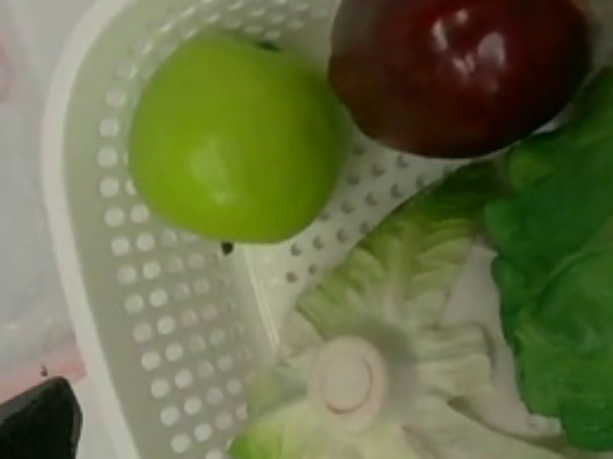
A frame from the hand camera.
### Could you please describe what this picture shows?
A close view from above shows a round green fruit, a shiny dark red fruit and some leafy greens in a white perforated plastic basket, with a dark object at the lower left edge.

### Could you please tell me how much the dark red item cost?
I can't tell its price from the photo.

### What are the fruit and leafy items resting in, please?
They are in a white plastic basket with many small holes.

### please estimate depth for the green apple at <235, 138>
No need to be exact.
Roughly 322 millimetres.

